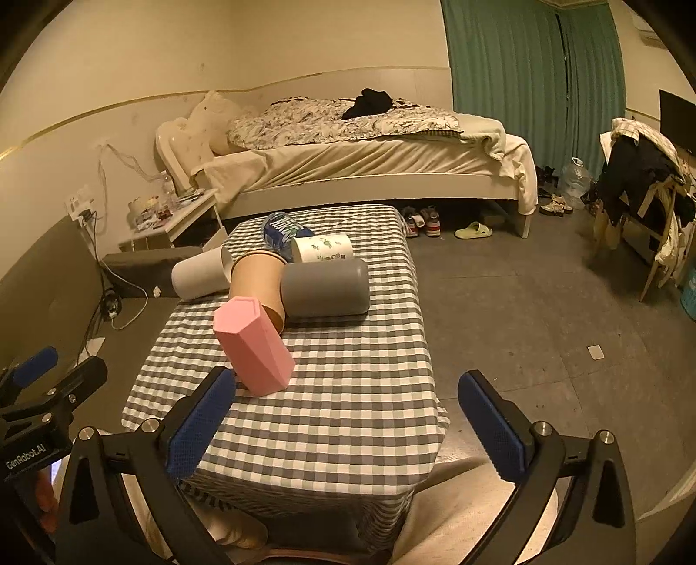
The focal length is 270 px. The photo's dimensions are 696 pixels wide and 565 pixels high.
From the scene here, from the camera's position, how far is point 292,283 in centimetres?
31.0

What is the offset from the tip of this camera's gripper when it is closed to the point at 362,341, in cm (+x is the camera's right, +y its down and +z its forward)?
(1.6, 2.1, 18.2)

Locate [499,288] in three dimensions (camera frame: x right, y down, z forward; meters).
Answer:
(0.686, -0.015, 1.077)

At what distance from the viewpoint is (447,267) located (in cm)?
123.6

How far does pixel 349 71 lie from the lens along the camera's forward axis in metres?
1.96

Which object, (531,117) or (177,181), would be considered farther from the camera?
(531,117)

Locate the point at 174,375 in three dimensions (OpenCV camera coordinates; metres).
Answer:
(-0.230, 0.111, 0.288)

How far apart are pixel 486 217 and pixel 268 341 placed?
1.63 m

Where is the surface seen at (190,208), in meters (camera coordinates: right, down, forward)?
(-0.740, -0.394, 1.060)

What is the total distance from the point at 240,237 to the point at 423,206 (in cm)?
123.8

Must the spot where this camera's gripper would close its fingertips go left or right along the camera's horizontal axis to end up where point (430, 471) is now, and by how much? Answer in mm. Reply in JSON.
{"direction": "right", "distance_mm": 70}

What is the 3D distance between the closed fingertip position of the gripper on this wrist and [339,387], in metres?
0.15

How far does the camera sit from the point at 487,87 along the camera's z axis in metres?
1.90

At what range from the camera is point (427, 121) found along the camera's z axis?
1095 mm

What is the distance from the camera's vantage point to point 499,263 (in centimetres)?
121.6

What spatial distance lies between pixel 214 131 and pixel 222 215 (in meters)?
0.74

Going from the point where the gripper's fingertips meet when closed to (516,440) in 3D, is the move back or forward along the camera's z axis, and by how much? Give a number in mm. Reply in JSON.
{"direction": "back", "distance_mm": 69}

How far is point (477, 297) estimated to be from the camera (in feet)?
3.46

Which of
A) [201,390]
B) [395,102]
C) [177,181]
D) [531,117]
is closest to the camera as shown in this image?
[201,390]

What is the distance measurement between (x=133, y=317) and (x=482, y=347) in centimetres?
125.2

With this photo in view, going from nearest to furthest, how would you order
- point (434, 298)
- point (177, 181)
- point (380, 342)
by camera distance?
point (380, 342)
point (434, 298)
point (177, 181)

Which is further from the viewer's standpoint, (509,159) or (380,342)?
(509,159)

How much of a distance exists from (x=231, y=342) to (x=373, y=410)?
0.15 meters

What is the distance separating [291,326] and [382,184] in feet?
3.66

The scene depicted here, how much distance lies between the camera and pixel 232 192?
4.353 feet

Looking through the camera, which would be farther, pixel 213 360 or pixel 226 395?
pixel 213 360

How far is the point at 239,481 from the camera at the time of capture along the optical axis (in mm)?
192
